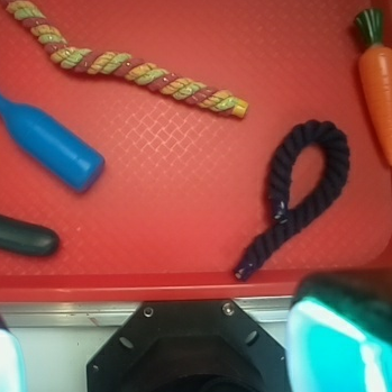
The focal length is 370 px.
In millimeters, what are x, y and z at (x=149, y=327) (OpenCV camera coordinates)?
(-34, 96, 266)

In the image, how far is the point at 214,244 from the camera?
0.968ft

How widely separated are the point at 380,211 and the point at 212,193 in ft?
0.46

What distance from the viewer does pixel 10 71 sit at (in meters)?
0.29

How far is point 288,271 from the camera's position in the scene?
0.30m

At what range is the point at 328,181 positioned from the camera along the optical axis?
0.996ft

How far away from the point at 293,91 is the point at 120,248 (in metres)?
0.19

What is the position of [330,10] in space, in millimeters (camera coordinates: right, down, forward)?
(117, -160, 323)

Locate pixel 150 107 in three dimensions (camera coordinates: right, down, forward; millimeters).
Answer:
(-36, -72, 298)

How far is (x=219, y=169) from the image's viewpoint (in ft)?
0.99

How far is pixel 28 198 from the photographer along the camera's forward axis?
0.28 metres

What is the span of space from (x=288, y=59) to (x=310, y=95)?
0.116ft

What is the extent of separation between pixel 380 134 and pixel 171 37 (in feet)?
0.62

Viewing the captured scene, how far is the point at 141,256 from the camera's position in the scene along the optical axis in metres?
0.29

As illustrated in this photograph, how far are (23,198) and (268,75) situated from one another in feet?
0.73

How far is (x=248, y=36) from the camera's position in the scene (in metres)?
0.31

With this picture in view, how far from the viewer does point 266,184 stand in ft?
1.00

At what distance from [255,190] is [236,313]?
0.318 feet
